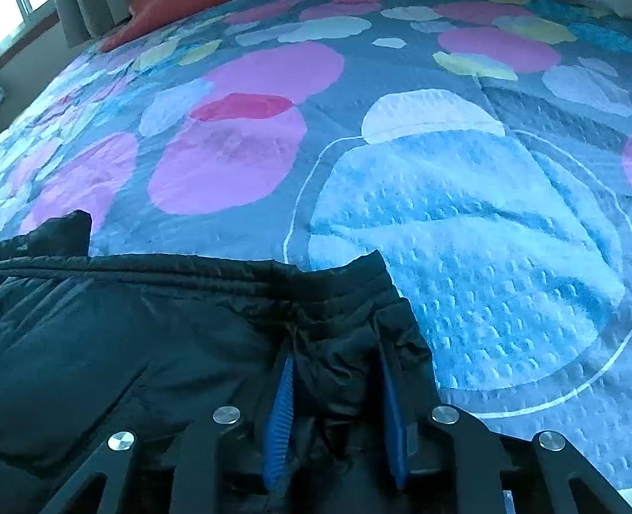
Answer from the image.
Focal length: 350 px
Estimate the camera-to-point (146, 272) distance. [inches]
5.3in
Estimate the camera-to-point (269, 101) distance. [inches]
9.7in
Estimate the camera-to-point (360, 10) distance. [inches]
15.4in
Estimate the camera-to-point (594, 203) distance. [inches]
5.1in
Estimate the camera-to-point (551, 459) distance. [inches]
2.1in
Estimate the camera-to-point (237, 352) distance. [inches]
4.8in
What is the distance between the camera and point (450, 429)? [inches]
2.7in
